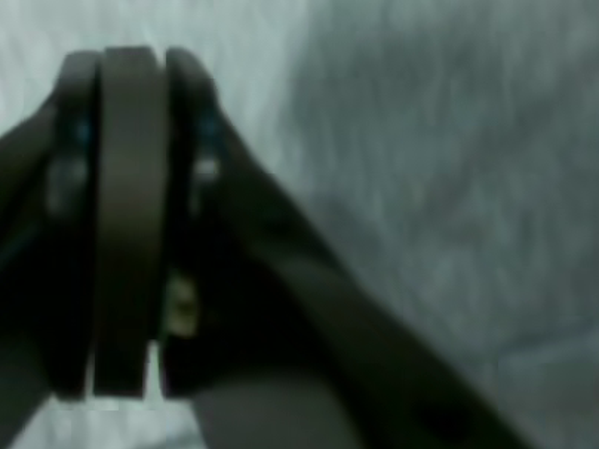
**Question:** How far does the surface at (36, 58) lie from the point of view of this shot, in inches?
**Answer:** About 7.1 in.

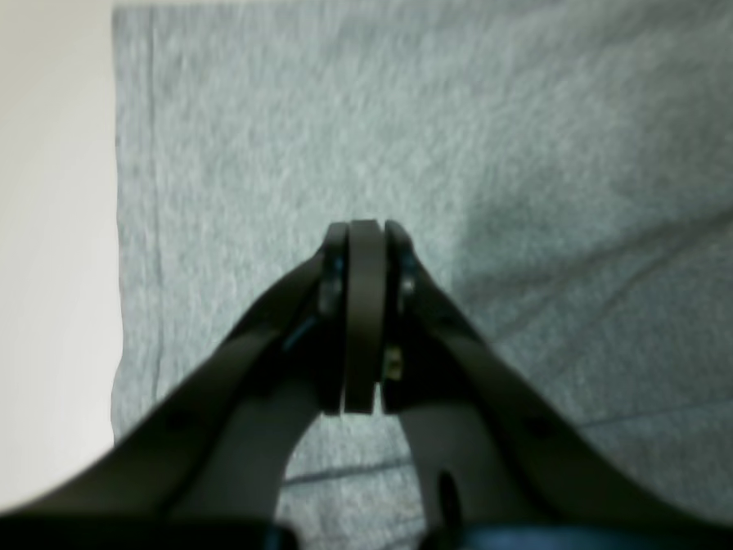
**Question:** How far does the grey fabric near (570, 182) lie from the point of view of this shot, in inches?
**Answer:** About 8.6 in.

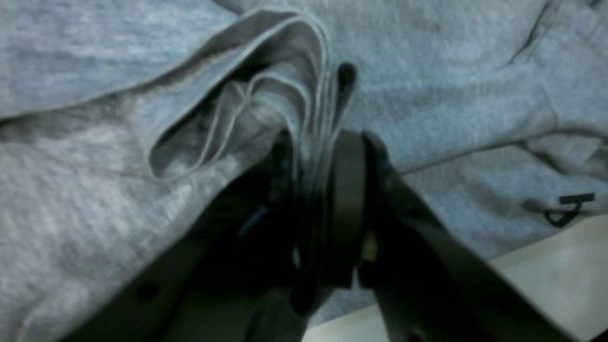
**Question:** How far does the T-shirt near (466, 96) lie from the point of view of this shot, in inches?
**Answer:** About 8.9 in.

